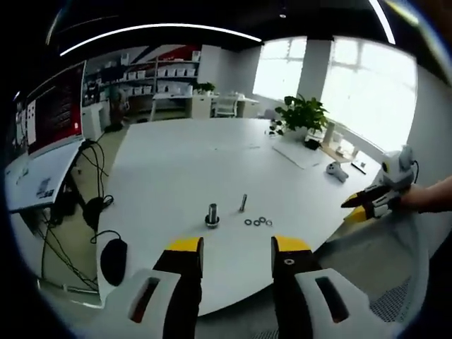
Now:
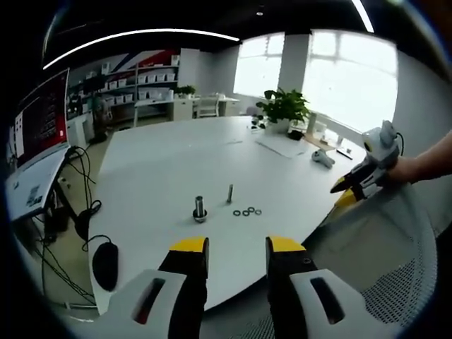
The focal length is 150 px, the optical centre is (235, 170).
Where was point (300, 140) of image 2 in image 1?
[316, 150]
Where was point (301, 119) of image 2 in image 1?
[319, 128]
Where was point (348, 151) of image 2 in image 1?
[362, 165]
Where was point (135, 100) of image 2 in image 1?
[154, 92]
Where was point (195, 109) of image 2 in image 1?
[213, 107]
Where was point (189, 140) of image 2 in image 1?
[206, 141]
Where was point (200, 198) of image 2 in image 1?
[215, 205]
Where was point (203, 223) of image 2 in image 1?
[214, 229]
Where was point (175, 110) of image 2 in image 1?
[193, 106]
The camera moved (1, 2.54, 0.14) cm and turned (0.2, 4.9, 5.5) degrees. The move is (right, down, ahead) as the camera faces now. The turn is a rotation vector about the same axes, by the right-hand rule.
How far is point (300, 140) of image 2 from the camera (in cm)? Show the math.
In image 1: (316, 150)
Lens distortion: too large to triangulate
Depth by eye ≈ 105.6 cm
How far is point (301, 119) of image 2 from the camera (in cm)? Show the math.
In image 1: (319, 128)
Lens distortion: too large to triangulate
Depth by eye ≈ 106.1 cm
